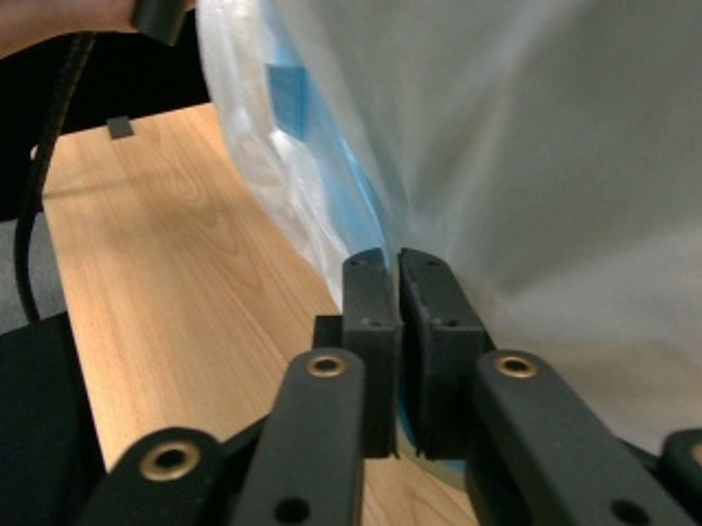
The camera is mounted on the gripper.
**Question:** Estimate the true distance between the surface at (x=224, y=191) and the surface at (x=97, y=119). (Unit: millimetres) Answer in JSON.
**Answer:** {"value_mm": 905}

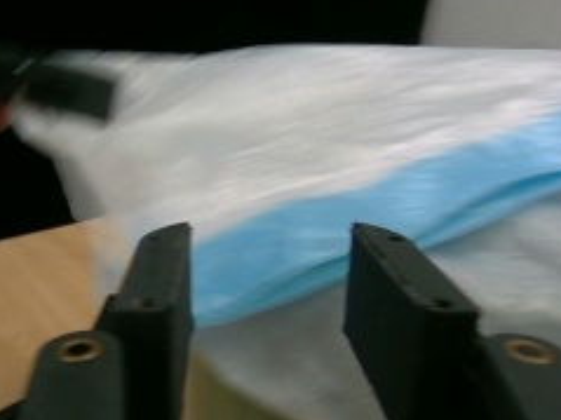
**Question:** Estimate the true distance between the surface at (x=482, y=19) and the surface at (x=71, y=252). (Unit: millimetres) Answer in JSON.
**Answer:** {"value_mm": 1691}

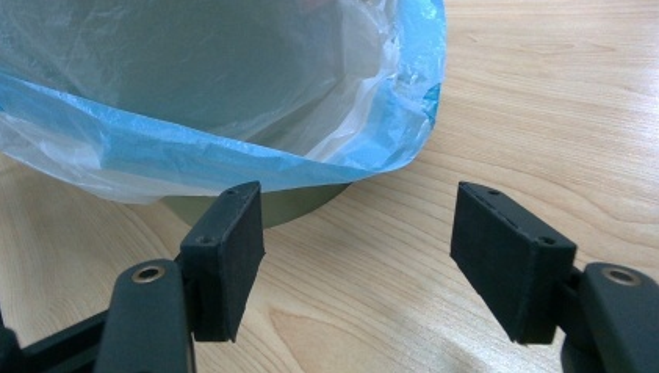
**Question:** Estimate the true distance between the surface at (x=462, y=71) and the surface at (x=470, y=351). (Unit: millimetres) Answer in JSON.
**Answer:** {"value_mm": 216}

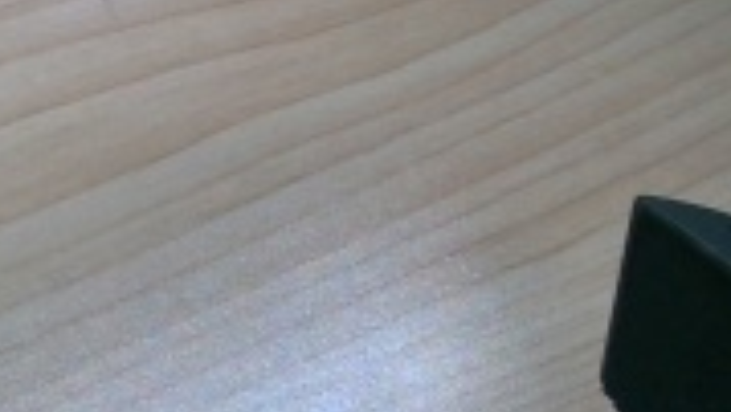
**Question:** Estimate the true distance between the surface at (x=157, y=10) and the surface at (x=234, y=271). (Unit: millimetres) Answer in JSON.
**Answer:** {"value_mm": 60}

